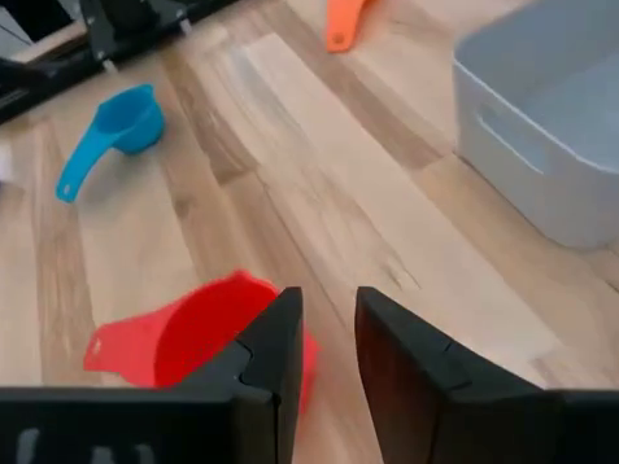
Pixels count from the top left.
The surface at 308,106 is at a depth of 39.4 cm.
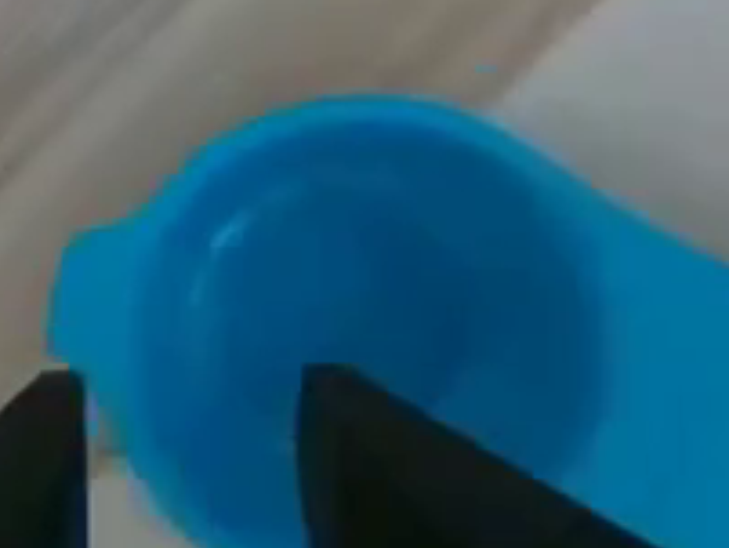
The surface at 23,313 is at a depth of 18.5 cm.
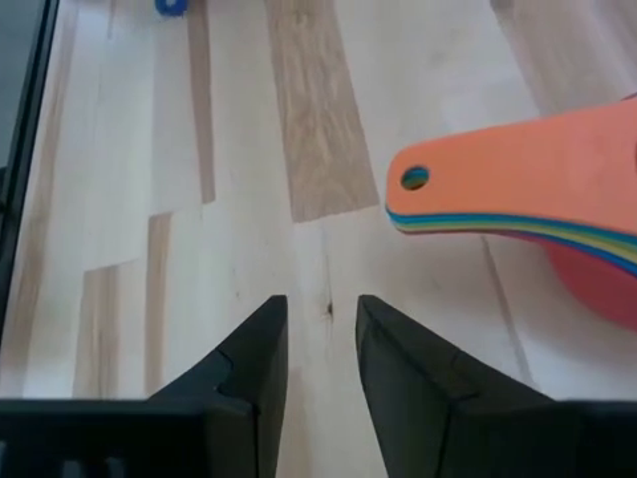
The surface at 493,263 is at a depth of 20.2 cm.
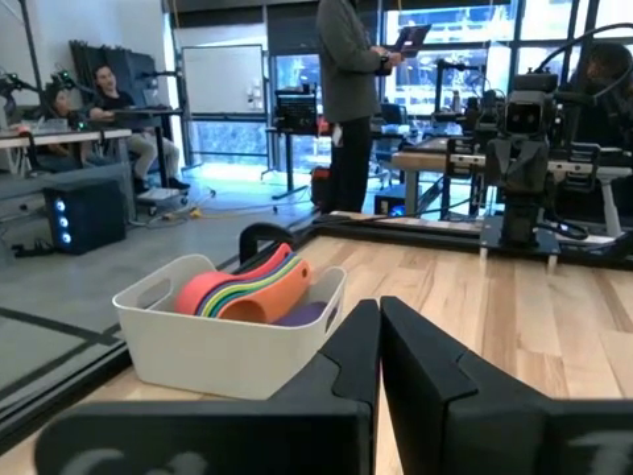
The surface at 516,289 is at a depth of 58.4 cm.
